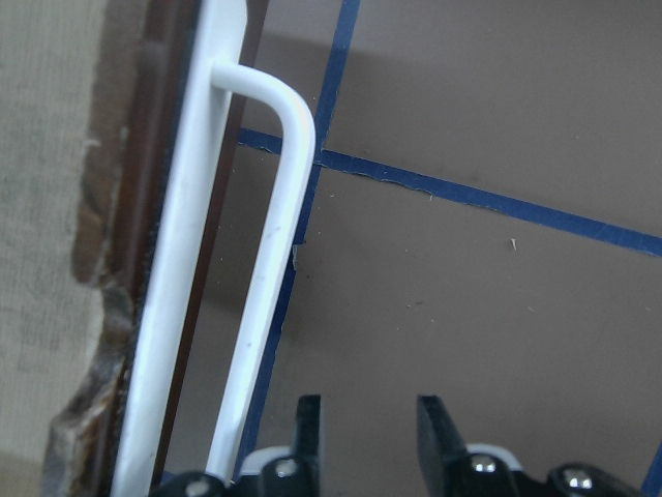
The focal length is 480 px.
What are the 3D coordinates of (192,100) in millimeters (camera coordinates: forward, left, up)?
(117, 34, 36)

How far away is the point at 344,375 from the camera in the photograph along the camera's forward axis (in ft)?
0.977

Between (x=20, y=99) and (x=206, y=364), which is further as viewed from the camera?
(x=206, y=364)

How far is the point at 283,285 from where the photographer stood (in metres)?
0.297

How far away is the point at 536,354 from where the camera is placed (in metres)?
0.273

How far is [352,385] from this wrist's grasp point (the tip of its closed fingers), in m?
0.140

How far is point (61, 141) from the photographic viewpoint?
109 millimetres

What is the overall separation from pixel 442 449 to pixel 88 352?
0.310 ft

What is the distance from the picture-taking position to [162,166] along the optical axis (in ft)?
0.384

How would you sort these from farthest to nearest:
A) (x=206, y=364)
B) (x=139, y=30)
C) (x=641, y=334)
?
(x=206, y=364) > (x=641, y=334) > (x=139, y=30)

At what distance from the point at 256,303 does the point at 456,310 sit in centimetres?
16.6

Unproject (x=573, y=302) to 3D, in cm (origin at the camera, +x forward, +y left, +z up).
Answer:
(26.5, -13.3, -2.9)

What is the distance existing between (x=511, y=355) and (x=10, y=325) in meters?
0.243

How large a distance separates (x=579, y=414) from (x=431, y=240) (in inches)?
5.12

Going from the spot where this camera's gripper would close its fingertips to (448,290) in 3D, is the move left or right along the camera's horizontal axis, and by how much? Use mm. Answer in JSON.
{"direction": "right", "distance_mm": 55}

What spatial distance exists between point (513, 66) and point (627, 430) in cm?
21.1

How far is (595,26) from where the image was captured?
0.795 feet

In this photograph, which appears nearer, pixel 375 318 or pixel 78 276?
pixel 78 276

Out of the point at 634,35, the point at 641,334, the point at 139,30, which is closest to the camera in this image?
the point at 139,30

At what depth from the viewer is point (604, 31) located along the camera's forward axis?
24.2 centimetres

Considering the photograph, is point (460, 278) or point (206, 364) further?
point (206, 364)

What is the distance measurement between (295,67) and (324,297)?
0.136 m

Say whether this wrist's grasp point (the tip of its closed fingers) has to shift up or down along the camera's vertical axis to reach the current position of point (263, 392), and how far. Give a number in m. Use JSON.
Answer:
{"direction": "down", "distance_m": 0.034}

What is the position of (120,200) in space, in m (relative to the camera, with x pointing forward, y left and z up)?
(0.111, 0.049, 0.012)

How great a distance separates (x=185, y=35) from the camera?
110 millimetres

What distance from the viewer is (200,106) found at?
0.119 metres

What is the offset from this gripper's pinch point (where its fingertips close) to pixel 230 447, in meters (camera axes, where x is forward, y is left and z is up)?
(-0.006, 0.045, -0.006)
